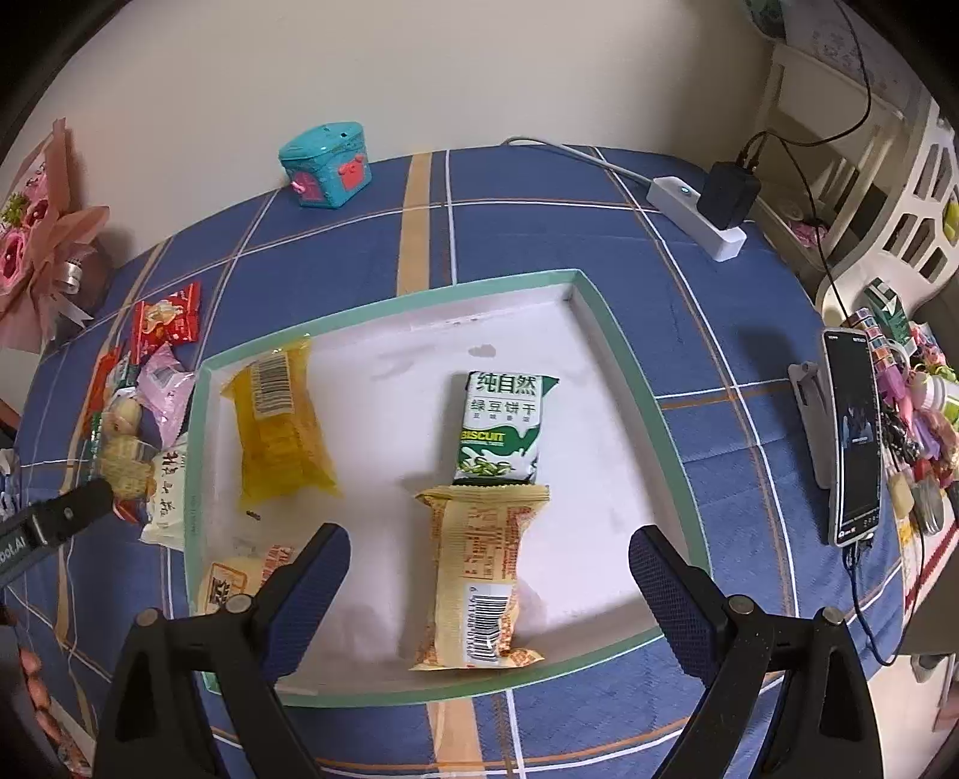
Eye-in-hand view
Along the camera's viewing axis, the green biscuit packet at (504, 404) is 7.7 in out.
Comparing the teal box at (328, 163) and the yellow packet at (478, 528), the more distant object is the teal box.
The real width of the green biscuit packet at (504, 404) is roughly 1.5 in.
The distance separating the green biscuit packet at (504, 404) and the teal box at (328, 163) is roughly 12.4 in.
